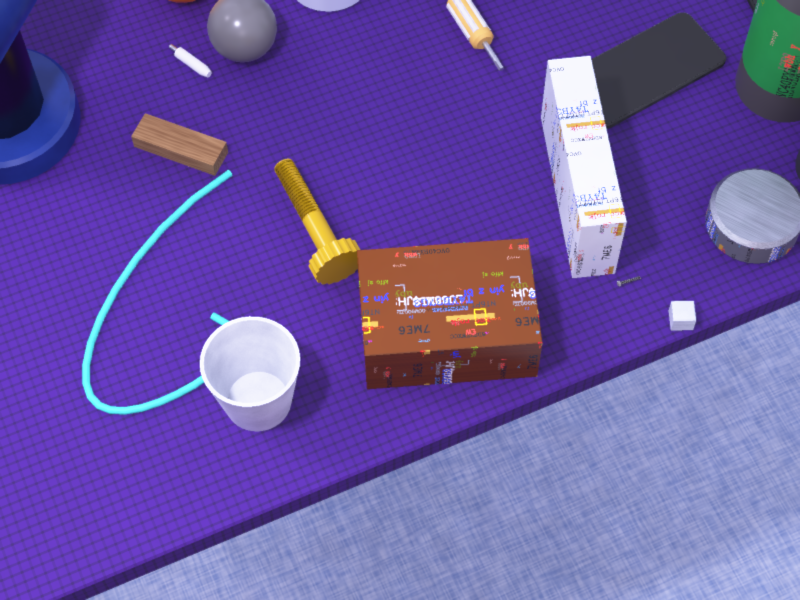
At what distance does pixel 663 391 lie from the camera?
238.8 cm

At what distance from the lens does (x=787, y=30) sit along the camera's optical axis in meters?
1.407

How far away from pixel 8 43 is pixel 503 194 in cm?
46.3

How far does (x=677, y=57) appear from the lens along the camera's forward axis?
5.070 feet

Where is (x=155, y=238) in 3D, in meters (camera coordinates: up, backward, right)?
(0.056, -1.457, -0.223)

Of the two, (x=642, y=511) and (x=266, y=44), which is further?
(x=642, y=511)

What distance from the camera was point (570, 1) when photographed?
1589 millimetres

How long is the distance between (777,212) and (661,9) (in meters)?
0.271

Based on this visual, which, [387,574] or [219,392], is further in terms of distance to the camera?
[387,574]

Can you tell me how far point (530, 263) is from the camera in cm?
137.0

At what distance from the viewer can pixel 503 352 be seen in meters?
1.345

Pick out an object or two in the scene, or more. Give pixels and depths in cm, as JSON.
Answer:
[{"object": "phone", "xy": [653, 66], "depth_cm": 154.0}, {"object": "block", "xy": [180, 144], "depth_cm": 149.1}]

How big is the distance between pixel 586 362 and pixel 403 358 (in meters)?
0.171

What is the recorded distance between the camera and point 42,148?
1.471 metres

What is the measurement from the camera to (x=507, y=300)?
53.29 inches

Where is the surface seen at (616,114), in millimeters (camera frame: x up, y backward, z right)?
(176, -1514, 205)

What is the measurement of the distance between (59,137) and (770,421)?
4.198ft
